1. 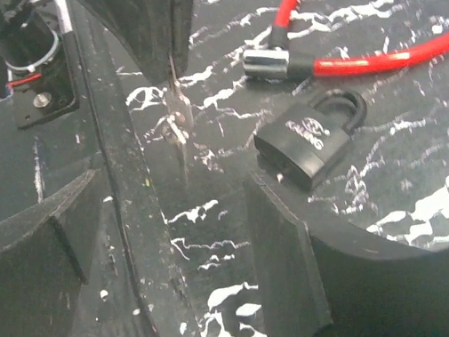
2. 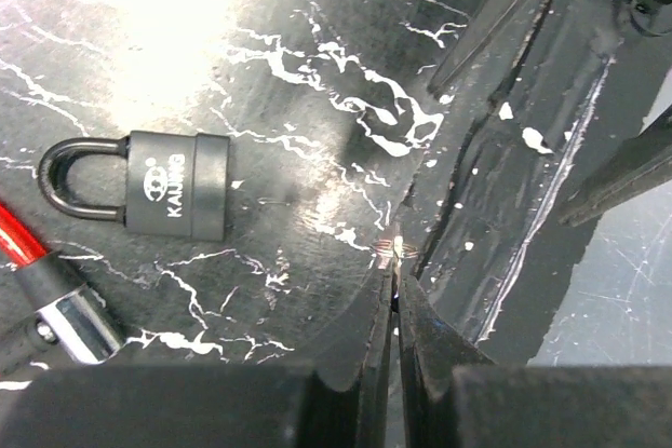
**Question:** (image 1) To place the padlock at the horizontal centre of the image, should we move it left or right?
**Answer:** left

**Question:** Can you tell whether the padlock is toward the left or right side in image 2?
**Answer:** left

